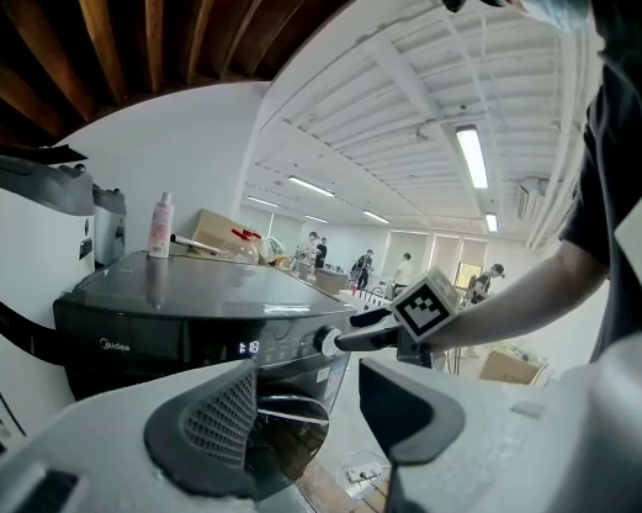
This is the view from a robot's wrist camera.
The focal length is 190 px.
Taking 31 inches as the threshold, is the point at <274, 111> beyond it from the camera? Yes
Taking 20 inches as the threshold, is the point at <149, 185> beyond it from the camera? Yes
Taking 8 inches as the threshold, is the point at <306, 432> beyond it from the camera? Yes
